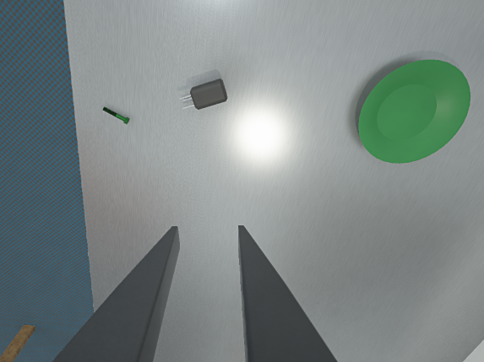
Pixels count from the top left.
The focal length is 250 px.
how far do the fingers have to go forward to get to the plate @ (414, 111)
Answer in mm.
About 248 millimetres
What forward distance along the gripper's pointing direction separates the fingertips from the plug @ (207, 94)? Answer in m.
About 0.228 metres
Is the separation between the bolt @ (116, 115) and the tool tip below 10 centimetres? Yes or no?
No
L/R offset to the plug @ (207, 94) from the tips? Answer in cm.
1.5 centimetres left
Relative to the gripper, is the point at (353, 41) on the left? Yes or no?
No
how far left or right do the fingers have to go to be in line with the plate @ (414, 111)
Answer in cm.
26.7 centimetres right
